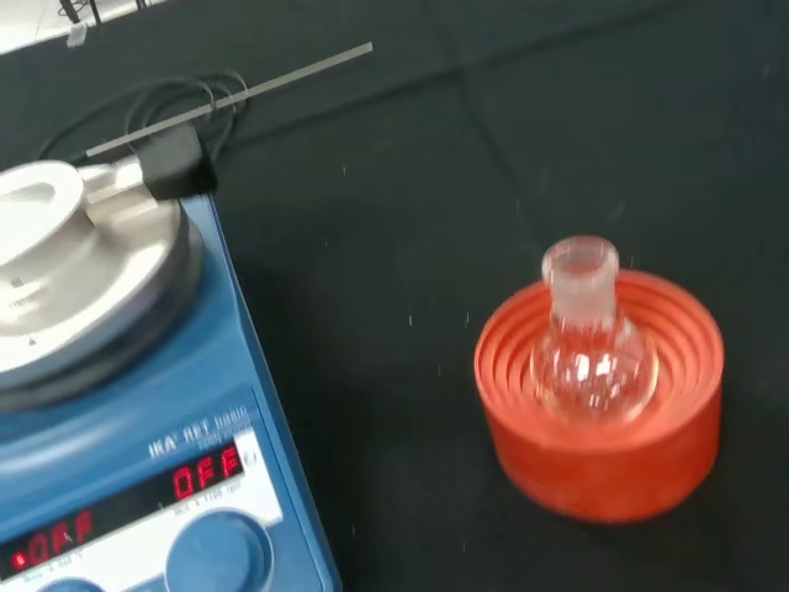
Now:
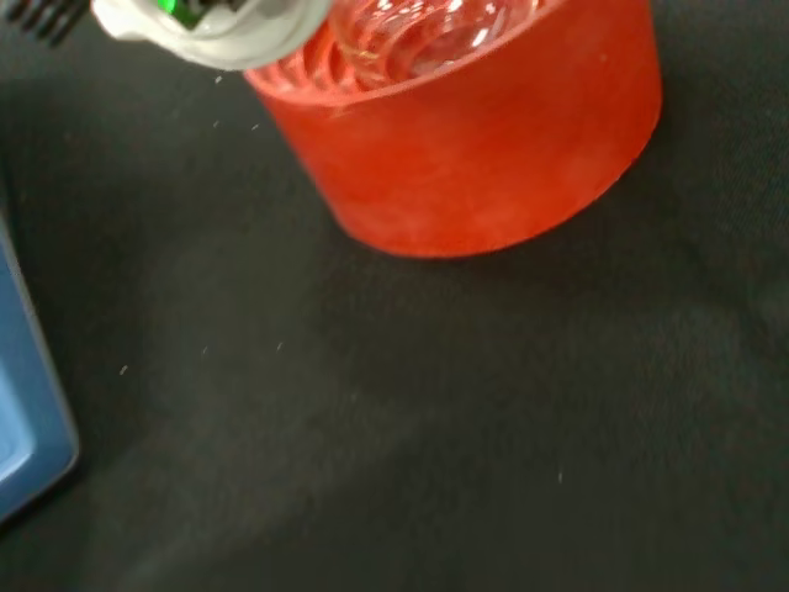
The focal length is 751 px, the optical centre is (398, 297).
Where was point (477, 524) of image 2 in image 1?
out of view
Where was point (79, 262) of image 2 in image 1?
[318, 441]
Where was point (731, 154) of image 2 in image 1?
[754, 497]
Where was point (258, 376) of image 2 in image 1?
[450, 566]
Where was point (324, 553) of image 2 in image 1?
out of view
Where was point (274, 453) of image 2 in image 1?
out of view
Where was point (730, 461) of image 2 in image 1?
out of view
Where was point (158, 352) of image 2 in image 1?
[380, 529]
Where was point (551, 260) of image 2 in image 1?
[640, 538]
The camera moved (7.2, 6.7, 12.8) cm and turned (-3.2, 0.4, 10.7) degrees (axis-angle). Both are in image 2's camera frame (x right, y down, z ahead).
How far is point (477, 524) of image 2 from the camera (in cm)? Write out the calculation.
Same point in image 1: out of view, so can't triangulate
Estimated depth ≈ 14.3 cm
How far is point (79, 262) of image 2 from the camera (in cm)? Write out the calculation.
Same point in image 1: (318, 441)
Lens distortion: small
Without the rotation = (318, 441) rotated by (3.2, -0.4, -10.7) degrees = (338, 411)
Parallax in x = 338 − 79 = 259 px
Pixels from centre = 338 − 398 = -60 px
Depth = (focal length × move right − pixels from centre × move ahead) / parallax = (751 × 7.2 − (-60) × 12.8) / 259 = (5407.2 − (-768)) / 259 = 6175.2 / 259 = 23.8 cm
